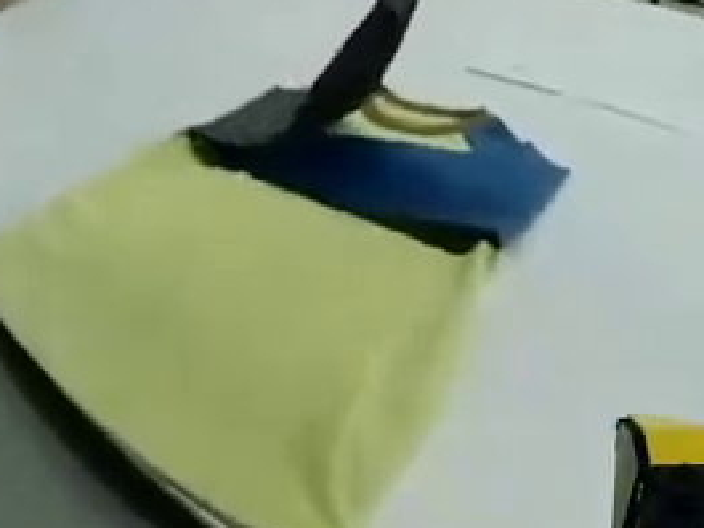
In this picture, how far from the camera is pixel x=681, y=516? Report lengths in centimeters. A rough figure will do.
8 centimeters
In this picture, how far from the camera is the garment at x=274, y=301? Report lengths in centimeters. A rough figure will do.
36 centimeters
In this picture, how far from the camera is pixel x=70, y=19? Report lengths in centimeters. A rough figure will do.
96 centimeters
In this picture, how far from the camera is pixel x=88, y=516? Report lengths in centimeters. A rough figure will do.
25 centimeters
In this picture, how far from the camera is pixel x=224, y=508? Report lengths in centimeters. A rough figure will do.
25 centimeters
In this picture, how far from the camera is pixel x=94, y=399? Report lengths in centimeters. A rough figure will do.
30 centimeters
